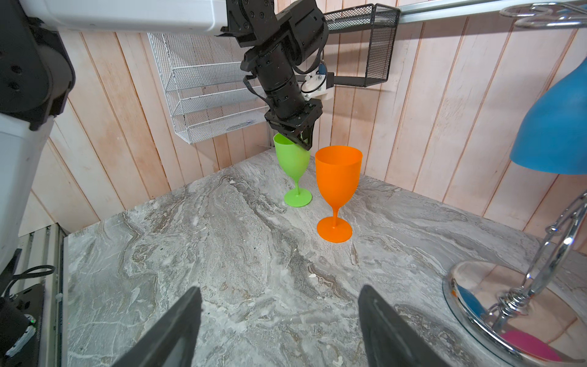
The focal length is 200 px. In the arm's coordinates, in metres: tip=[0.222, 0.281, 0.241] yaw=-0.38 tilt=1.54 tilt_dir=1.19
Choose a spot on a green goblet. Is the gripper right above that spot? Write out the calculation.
Green goblet: pixel (292, 154)
Spot straight below the gripper: below the image
Gap right in the image ≈ 0.029 m
Gap up in the image ≈ 0.356 m
Image right, in the arm's axes = (cos(yaw), sin(yaw)) = (cos(-0.38), sin(-0.38)) = (0.929, -0.371)
Image up, in the arm's axes = (-sin(yaw), cos(yaw)) = (0.371, 0.929)
Move = gap right × image right + gap up × image up = 0.029 × (0.929, -0.371) + 0.356 × (0.371, 0.929) = (0.159, 0.320) m
Goal = tip + move = (0.222, 0.281) + (0.159, 0.320) = (0.381, 0.601) m
Distance to move = √(0.159² + 0.320²) = 0.357 m
Lined up (within 0.02 m)? 0.357 ≥ 0.02, so no
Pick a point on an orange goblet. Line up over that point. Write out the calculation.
Orange goblet: pixel (333, 187)
Spot straight below the gripper: below the image
Gap right in the image ≈ 0.093 m
Gap up in the image ≈ 0.252 m
Image right, in the arm's axes = (cos(yaw), sin(yaw)) = (cos(-0.38), sin(-0.38)) = (0.929, -0.371)
Image up, in the arm's axes = (-sin(yaw), cos(yaw)) = (0.371, 0.929)
Move = gap right × image right + gap up × image up = 0.093 × (0.929, -0.371) + 0.252 × (0.371, 0.929) = (0.180, 0.200) m
Goal = tip + move = (0.222, 0.281) + (0.180, 0.200) = (0.402, 0.481) m
Distance to move = √(0.180² + 0.200²) = 0.269 m
Lined up to begin with (within 0.02 m)? 0.269 ≥ 0.02, so no
